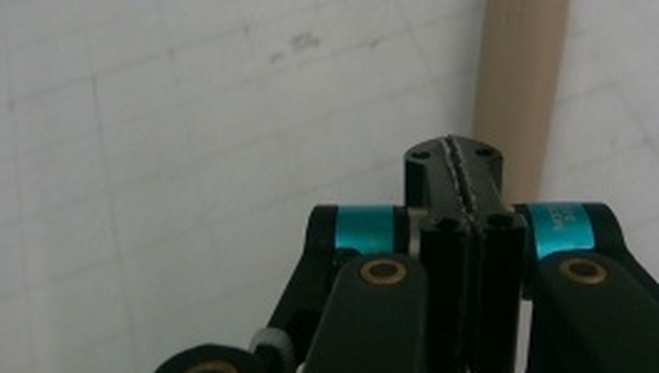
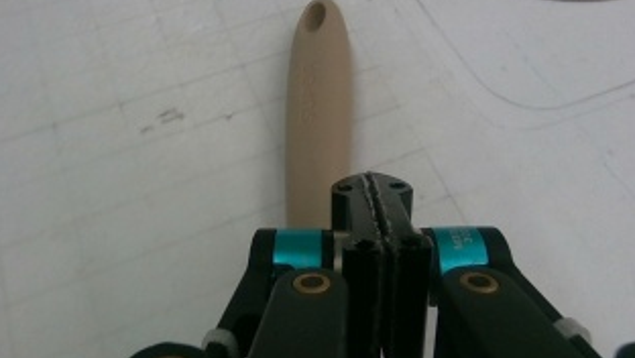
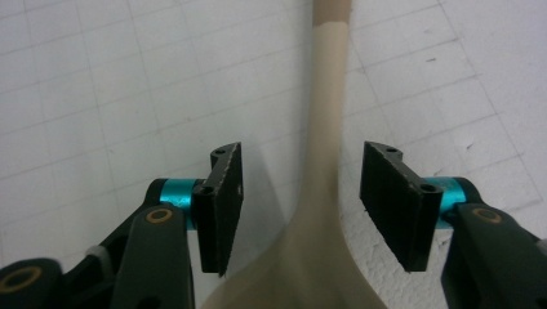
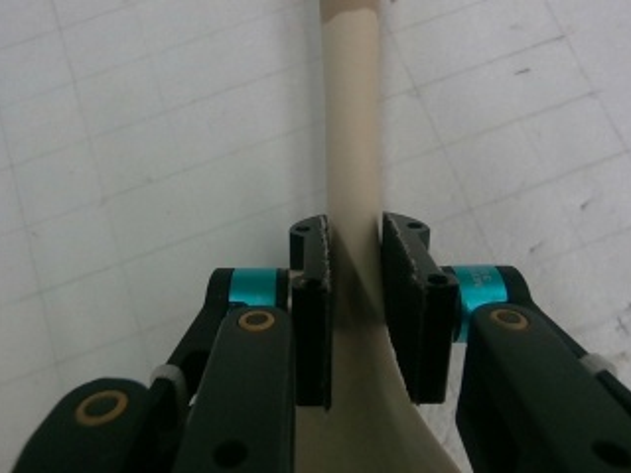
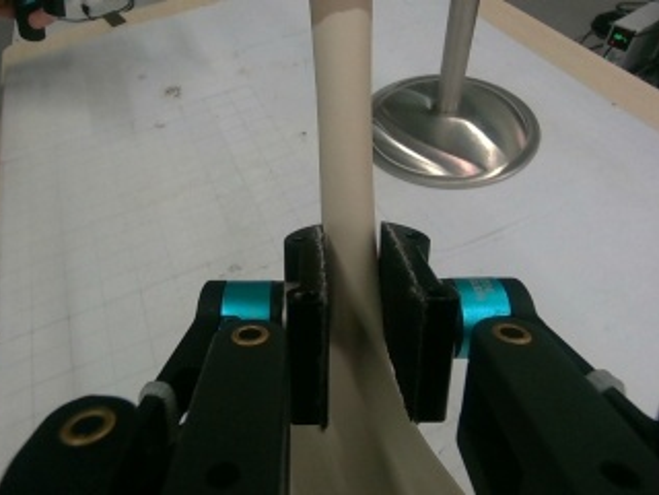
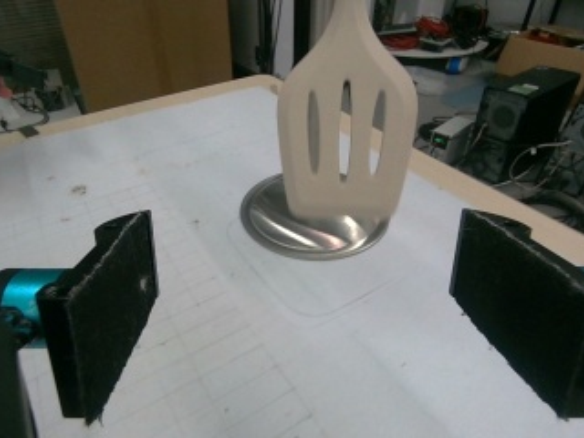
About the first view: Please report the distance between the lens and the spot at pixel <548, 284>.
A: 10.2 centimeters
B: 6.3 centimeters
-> B
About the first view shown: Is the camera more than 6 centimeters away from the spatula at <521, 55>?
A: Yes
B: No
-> A
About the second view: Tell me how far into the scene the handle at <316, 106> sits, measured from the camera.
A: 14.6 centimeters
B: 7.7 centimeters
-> A
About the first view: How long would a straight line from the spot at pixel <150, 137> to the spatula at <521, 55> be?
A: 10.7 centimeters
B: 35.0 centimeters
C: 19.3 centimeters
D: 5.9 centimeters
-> A
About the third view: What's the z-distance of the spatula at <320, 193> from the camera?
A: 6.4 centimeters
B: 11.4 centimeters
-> B
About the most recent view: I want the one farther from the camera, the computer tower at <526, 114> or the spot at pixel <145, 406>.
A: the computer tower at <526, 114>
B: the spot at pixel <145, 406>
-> A
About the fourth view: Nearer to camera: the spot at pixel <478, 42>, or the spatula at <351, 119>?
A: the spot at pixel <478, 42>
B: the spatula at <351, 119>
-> B
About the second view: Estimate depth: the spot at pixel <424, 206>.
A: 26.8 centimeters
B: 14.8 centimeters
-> B
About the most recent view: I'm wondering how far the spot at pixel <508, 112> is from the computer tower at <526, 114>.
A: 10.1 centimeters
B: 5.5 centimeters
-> B
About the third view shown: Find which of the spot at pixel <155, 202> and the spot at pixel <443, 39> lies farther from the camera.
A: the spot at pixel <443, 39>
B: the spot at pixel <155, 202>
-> A
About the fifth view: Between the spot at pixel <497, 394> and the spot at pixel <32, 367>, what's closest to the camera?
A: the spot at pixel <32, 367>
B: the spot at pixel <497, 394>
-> B
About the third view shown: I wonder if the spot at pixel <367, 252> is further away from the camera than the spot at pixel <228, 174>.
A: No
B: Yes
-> B
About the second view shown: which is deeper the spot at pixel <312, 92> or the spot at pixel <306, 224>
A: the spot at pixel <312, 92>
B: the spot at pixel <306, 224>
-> A
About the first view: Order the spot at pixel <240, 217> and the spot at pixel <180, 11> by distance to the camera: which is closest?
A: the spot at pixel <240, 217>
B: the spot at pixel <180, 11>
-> A
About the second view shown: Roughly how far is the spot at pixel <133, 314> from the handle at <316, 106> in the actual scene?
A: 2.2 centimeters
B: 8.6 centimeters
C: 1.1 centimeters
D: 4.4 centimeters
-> B
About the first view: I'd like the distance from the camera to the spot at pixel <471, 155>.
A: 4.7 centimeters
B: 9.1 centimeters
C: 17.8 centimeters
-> B
